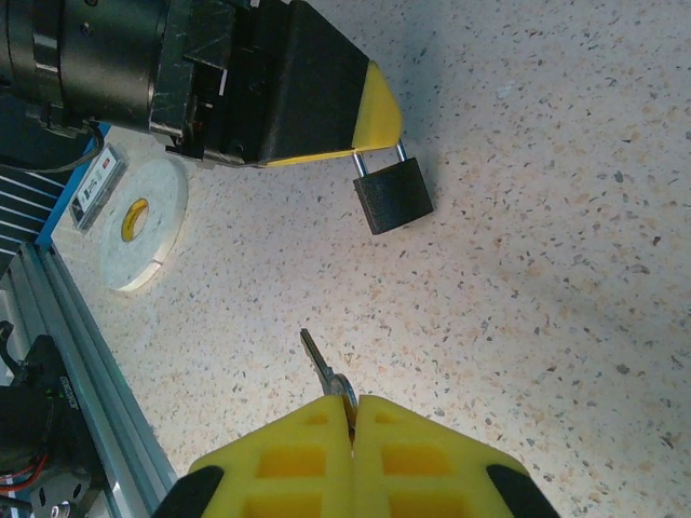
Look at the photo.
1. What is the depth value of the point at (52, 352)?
Roughly 15.6 inches from the viewpoint.
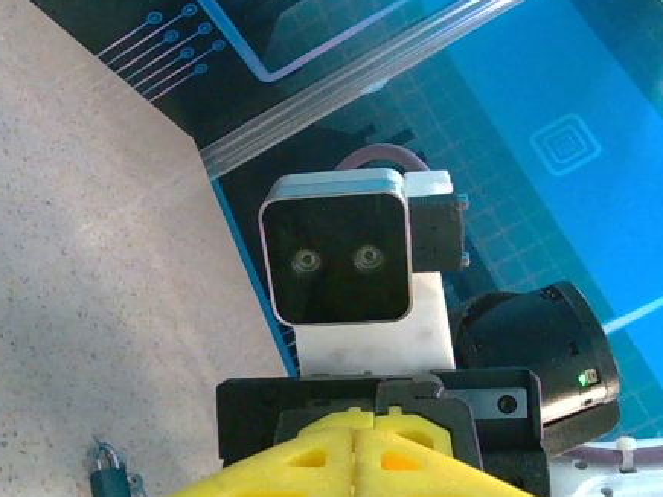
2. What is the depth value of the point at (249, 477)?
Roughly 2.9 inches from the viewpoint.
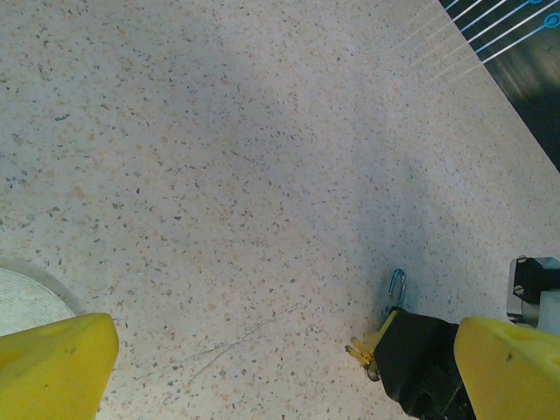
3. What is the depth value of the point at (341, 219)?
Roughly 11.1 inches from the viewpoint.
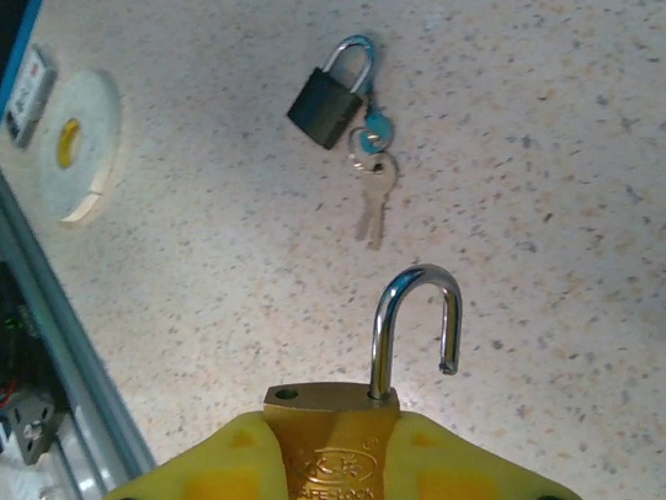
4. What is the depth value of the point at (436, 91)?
Roughly 8.0 inches from the viewpoint.
